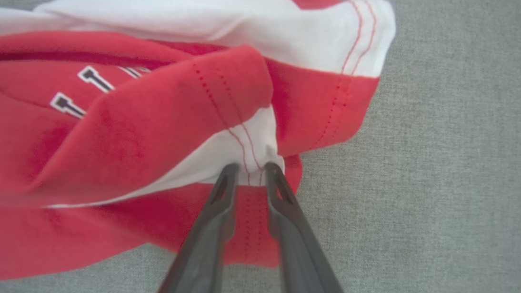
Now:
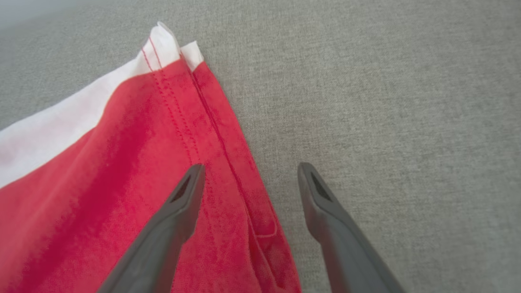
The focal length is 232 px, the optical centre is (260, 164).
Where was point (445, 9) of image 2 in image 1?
out of view
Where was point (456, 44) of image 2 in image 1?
out of view
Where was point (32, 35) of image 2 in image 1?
out of view
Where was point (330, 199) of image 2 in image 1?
on the gripper
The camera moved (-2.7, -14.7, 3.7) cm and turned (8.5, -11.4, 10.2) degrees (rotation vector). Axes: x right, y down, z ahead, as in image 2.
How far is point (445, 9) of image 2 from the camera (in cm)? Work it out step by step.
Same point in image 1: out of view, so can't triangulate
Estimated depth ≈ 12.9 cm
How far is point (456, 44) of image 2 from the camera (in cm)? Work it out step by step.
Same point in image 1: out of view, so can't triangulate
Estimated depth ≈ 12.0 cm
